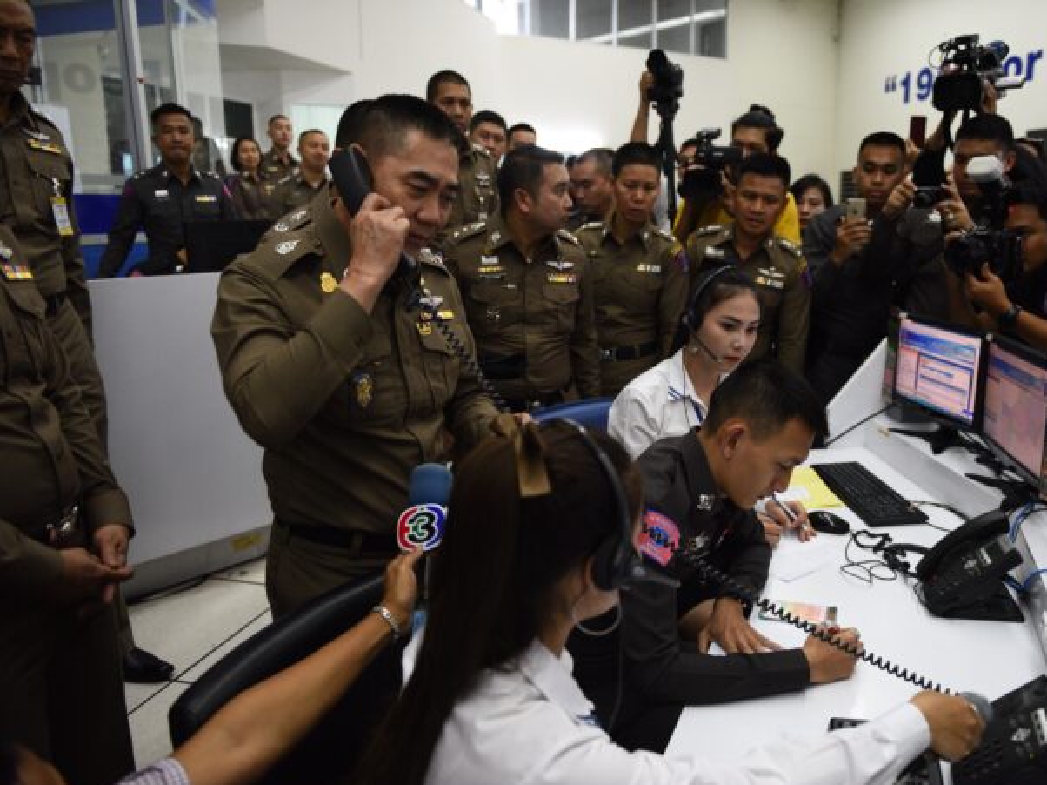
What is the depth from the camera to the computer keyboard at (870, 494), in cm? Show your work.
Edges: (813, 465), (928, 520)
Physical span across the view ≈ 33.8 cm
Apparent span = √((928 − 813)² + (520 − 465)²) = 127 px
Focal length ≈ 760 px
Depth = focal length × physical span / apparent span = 760 × 33.8 / 127 = 202.3 cm
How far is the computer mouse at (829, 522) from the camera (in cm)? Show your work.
Edges: (808, 518), (850, 525)
Physical span across the view ≈ 10.4 cm
Apparent span = √((850 − 808)² + (525 − 518)²) = 43 px
Depth = focal length × physical span / apparent span = 760 × 10.4 / 43 = 183.8 cm
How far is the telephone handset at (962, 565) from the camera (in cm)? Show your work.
Edges: (994, 509), (994, 621)
Physical span across the view ≈ 21.3 cm
Apparent span = 621 − 509 = 112 px
Depth = focal length × physical span / apparent span = 760 × 21.3 / 112 = 144.5 cm
